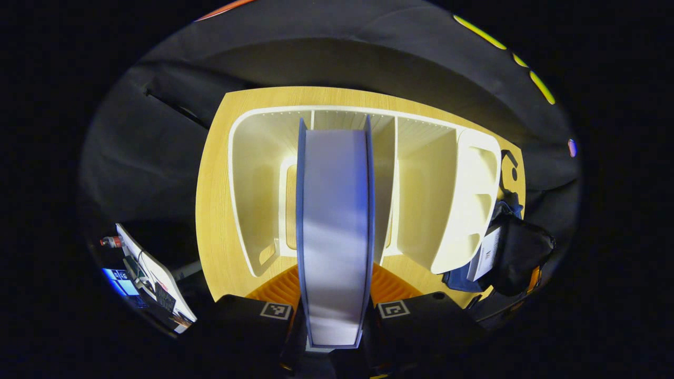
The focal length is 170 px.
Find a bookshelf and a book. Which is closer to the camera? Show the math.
Bookshelf: at (421, 210), depth ≈ 22.3 cm
Book: at (335, 231), depth ≈ 9.3 cm
Comparison: 9.3 < 22.3
Closer to the camera: book
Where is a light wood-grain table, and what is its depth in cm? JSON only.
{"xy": [216, 210], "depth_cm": 28.1}
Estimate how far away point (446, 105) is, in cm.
29.1
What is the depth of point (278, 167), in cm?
27.7
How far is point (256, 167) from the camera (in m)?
0.192
